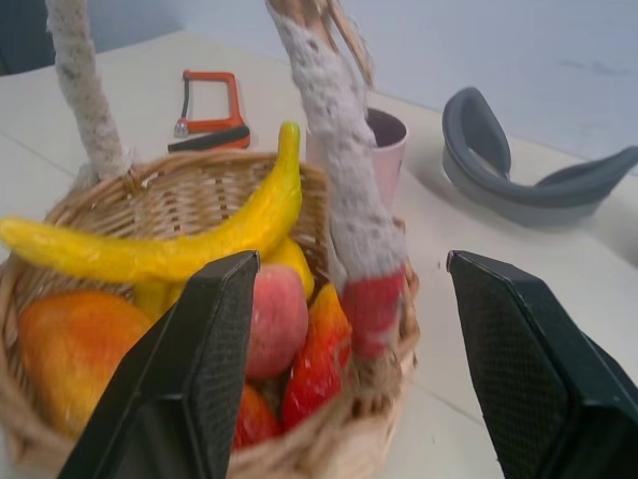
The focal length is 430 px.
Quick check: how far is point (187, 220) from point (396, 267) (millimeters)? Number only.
205
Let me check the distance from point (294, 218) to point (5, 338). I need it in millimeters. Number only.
156
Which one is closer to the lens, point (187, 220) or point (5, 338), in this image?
point (5, 338)
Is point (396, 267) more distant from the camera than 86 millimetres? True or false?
True
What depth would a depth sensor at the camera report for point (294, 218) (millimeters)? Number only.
265
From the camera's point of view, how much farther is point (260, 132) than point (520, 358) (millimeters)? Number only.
466
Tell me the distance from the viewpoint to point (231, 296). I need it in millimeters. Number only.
79
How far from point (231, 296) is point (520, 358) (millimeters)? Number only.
51
